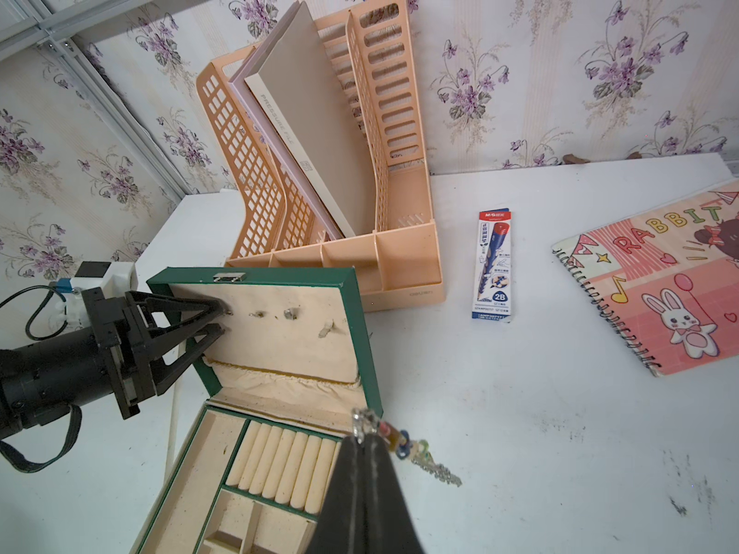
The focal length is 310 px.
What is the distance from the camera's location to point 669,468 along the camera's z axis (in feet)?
0.983

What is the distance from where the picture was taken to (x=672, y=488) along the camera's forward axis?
291 millimetres

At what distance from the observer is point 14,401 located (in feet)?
0.664

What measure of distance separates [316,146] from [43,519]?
60.1 cm

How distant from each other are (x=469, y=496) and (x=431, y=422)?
0.241 feet

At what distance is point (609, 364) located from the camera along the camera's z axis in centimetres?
35.9

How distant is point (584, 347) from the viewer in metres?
0.376

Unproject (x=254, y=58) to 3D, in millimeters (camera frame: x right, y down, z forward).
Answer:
(-123, -217, 324)

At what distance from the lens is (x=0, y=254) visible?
53.9cm

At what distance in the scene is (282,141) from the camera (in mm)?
347

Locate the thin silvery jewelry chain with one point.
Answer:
(436, 469)

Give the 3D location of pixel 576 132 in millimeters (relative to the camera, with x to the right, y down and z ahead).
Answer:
(355, -232, 550)

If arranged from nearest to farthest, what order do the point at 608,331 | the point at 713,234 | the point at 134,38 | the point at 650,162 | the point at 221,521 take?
1. the point at 221,521
2. the point at 608,331
3. the point at 713,234
4. the point at 650,162
5. the point at 134,38

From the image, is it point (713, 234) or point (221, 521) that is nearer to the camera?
point (221, 521)

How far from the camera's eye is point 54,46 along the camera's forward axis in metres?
0.575

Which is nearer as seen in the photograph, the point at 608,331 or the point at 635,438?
the point at 635,438

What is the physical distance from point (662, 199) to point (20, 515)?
1.014 meters

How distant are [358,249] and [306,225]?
19.5 cm
